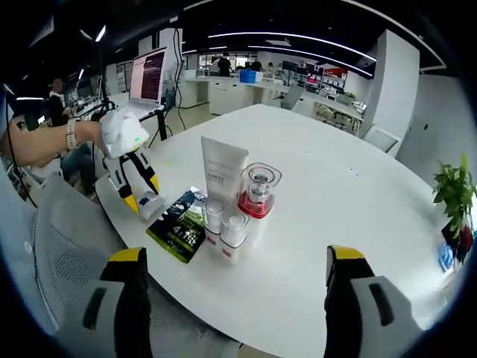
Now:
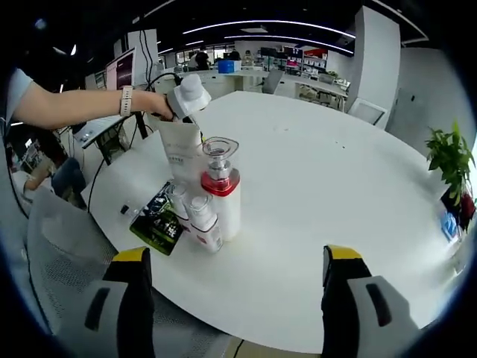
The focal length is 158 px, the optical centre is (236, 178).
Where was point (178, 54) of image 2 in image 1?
[201, 57]
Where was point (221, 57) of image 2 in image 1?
[243, 65]
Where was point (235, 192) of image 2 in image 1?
[268, 215]
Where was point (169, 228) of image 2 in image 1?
[189, 237]
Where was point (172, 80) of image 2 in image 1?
[194, 83]
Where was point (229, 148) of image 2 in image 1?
[274, 177]
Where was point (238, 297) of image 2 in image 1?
[252, 308]
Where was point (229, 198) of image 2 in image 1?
[263, 220]
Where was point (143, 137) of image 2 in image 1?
[162, 138]
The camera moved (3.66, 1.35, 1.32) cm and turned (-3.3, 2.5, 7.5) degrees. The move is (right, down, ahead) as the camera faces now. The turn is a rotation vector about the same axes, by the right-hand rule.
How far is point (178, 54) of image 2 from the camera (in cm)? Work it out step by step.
Match in image 1: (201, 57)
Lens distortion: too large to triangulate
Depth ~ 385.8 cm
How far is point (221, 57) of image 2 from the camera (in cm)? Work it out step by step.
Match in image 1: (243, 65)
Lens distortion: too large to triangulate
Depth ~ 416.9 cm
